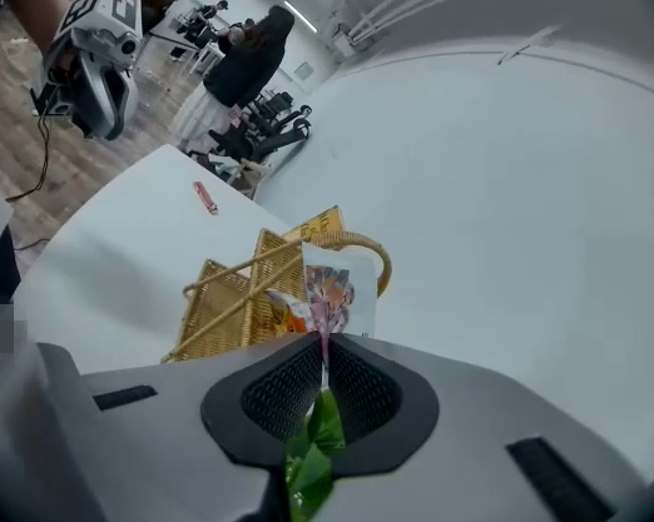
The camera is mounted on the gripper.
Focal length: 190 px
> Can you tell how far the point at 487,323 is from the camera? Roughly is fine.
It's about 10 in away.
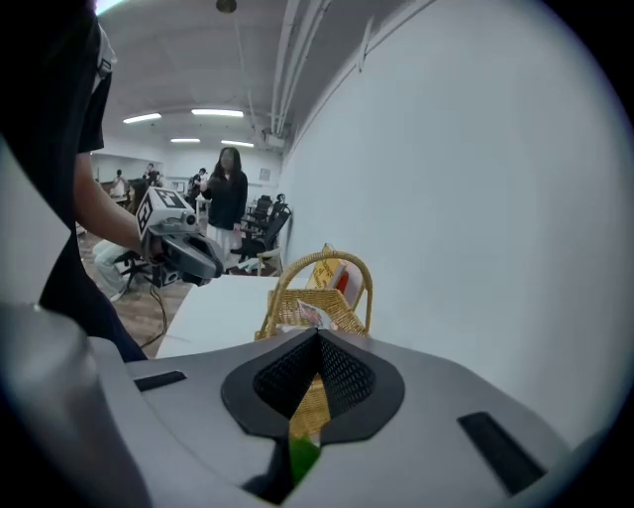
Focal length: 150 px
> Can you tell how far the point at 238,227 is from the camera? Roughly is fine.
It's about 62 in away.
